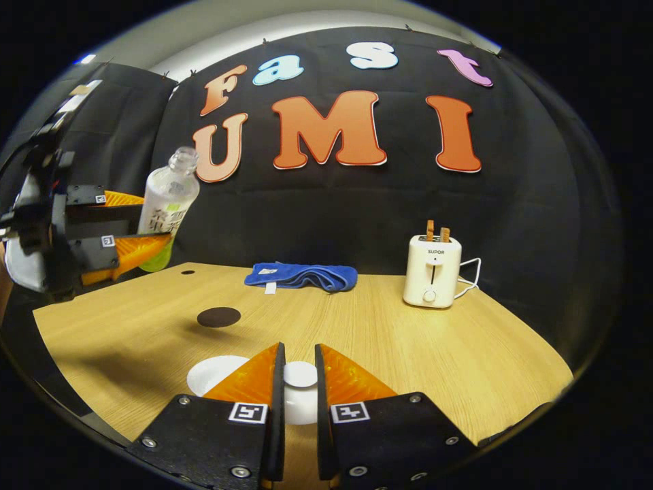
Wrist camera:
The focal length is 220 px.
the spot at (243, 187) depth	0.69 m
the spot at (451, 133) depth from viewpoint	0.45 m
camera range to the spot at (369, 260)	0.65 m
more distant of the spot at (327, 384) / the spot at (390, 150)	the spot at (390, 150)
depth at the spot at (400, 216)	0.58 m
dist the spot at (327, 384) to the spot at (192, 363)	0.26 m
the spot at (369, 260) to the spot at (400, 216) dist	0.18 m
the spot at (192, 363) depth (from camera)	0.22 m
